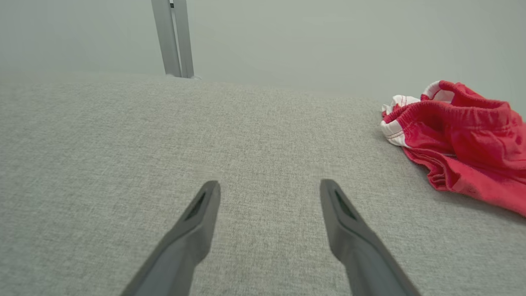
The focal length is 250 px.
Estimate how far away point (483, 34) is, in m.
0.530
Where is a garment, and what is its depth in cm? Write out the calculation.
Pixel: (494, 161)
Endpoints: (472, 197), (503, 101)
Span in pixels = √((503 - 472)² + (197 - 101)²) = 101 px
Real span ≈ 7.2 cm
Depth = focal length · real span / span in pixels = 250 · 7.2 / 101 = 17.8 cm
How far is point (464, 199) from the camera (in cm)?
19.3
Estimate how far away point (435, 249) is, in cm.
15.6
